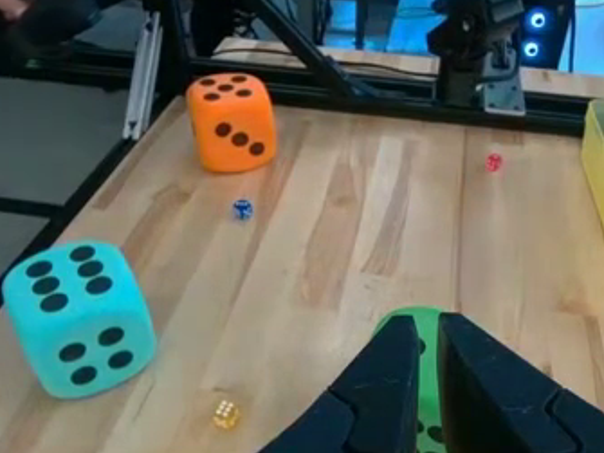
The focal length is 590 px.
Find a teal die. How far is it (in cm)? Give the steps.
Pixel: (73, 296)
Endpoints: (52, 247), (108, 386)
Size in pixels = √((108 - 52)² + (386 - 247)²) = 150 px
Actual size ≈ 10.6 cm
Depth = focal length × actual size / size in pixels = 590 × 10.6 / 150 = 41.7 cm
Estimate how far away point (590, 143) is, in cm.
64.4
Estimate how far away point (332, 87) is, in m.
0.725
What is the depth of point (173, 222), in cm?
56.8
